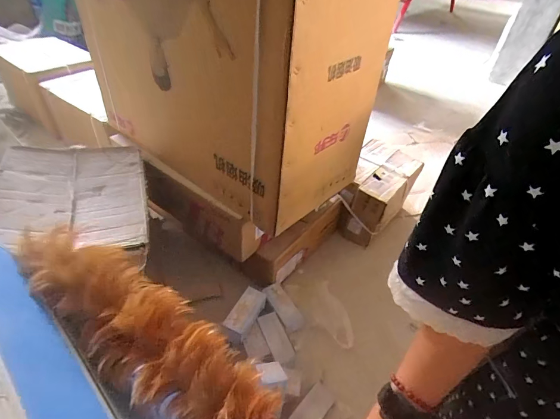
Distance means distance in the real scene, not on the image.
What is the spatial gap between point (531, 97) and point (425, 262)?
0.18 metres

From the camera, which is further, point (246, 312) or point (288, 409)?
point (246, 312)

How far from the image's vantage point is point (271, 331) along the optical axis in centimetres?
121.2

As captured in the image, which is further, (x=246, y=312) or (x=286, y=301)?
(x=286, y=301)

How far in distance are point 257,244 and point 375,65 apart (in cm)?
71.9

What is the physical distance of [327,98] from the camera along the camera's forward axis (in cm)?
86.1

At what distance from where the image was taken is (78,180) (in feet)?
3.57

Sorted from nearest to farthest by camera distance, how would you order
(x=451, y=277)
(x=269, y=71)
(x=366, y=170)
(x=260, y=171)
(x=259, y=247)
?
(x=451, y=277) → (x=269, y=71) → (x=260, y=171) → (x=259, y=247) → (x=366, y=170)

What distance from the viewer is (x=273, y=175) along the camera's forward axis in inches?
38.16

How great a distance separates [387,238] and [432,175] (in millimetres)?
421

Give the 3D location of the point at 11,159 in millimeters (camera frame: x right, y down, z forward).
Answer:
(-806, -149, 1029)

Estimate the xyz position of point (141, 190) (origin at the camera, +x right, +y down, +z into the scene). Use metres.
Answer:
(-0.460, -0.064, 1.140)

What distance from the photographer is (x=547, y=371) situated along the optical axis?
430 mm

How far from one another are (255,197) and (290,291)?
0.56 meters

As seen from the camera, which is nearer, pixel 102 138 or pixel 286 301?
pixel 286 301

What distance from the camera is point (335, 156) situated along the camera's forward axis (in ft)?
3.52

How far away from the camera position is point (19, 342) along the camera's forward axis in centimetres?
40.1

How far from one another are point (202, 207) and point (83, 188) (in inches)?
14.91

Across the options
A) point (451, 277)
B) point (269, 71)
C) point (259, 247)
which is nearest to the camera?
point (451, 277)

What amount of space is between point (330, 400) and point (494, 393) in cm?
66.4

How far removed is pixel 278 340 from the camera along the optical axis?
1.19 m

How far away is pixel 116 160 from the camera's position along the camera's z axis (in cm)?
116.8

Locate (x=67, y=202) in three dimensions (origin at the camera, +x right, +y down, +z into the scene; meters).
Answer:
(-0.641, -0.021, 1.037)
